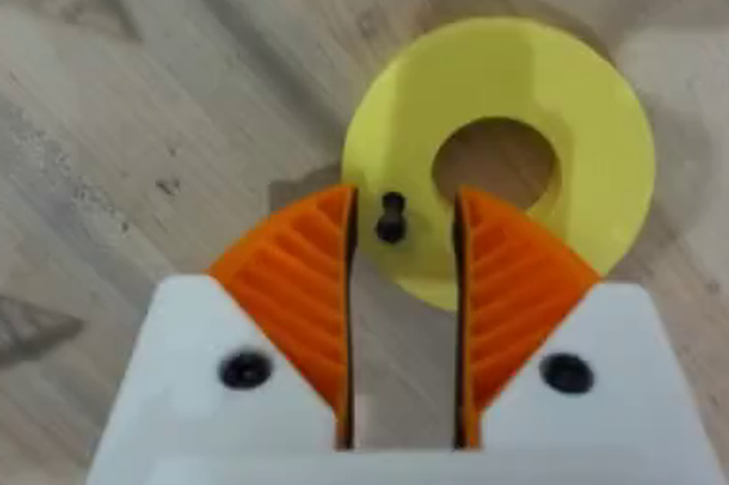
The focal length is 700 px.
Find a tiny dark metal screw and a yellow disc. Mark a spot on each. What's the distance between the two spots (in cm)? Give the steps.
Tiny dark metal screw: at (392, 215), depth: about 20.3 cm
Yellow disc: at (570, 104), depth: about 20.8 cm
Gap across the image: about 6.2 cm
Depth gap = 20.8 - 20.3 = 0.5 cm
Straight-line distance = sqrt(gap across the image^2 + depth gap^2) = sqrt(6.2^2 + 0.5^2) = 6.2 cm
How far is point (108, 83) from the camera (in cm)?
21.9
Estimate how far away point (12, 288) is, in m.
0.242
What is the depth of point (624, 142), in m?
0.210
